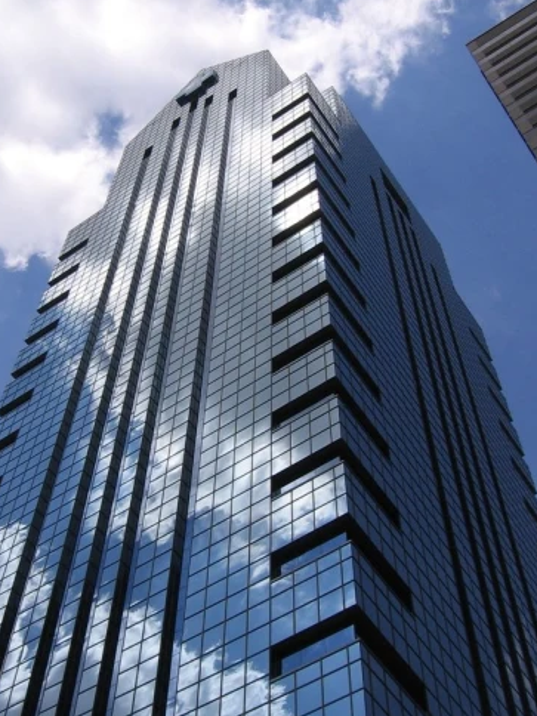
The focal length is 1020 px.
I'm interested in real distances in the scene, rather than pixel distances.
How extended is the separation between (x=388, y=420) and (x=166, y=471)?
16.3 metres

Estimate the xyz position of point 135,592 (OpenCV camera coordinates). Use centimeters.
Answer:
(-831, 1457, 6383)

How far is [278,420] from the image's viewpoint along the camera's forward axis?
224 feet

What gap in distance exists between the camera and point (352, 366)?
73.2 metres

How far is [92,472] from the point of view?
77031 mm

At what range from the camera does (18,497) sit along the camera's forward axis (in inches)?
3091

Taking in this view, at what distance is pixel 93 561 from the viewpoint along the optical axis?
68319 millimetres

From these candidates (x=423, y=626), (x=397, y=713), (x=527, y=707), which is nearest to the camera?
(x=397, y=713)

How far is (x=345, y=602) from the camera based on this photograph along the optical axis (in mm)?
52514

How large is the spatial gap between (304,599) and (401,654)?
5.74 meters

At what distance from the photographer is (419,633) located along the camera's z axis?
58044 mm

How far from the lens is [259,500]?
2453 inches

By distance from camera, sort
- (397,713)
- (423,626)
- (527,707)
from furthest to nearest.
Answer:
(527,707) > (423,626) > (397,713)

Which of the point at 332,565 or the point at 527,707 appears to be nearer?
the point at 332,565

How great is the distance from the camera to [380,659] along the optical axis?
5400 centimetres

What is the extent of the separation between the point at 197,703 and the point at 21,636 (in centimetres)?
1780

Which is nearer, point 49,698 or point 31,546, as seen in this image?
point 49,698

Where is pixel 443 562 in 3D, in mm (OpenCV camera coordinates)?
(11636, 13672, 69728)

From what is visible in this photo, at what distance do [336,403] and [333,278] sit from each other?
653 inches

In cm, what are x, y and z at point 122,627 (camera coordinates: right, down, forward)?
(-893, 1638, 6243)

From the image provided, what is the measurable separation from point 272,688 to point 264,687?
608mm

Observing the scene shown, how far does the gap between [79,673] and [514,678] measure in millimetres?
30087
